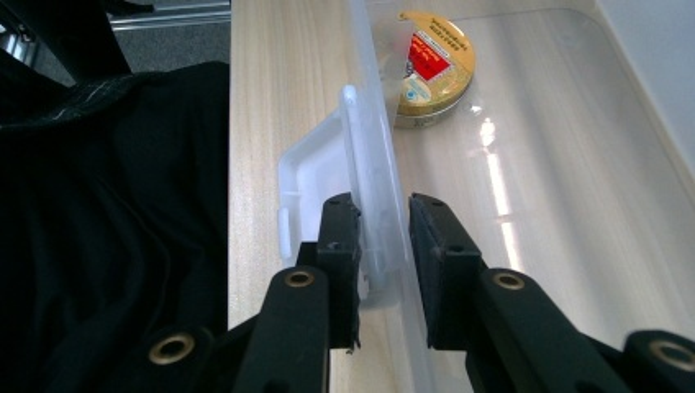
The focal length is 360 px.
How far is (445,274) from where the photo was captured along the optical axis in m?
0.071

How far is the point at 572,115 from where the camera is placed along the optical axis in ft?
0.718

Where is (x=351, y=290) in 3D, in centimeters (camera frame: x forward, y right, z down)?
(7.4, 0.1, 2.0)

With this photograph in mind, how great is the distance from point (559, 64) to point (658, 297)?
0.149 meters

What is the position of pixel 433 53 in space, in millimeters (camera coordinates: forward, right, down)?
(203, 50, -82)

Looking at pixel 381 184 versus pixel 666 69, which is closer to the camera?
pixel 381 184

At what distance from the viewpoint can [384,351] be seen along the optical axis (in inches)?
6.82

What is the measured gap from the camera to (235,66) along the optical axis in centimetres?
24.2

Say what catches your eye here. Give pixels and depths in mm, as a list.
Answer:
- latch [317, 176]: 165 mm
- small round tin [430, 69]: 199 mm

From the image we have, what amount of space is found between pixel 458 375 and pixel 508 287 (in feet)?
0.404

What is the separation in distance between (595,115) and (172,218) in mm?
303

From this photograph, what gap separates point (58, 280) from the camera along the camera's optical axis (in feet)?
0.755

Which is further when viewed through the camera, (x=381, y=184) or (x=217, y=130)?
(x=217, y=130)

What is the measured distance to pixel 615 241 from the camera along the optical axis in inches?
7.46

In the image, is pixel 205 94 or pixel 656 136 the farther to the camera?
pixel 205 94

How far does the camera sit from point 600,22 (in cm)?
24.6

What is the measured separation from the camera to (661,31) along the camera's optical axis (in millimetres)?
241

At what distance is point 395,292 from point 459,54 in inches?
6.55
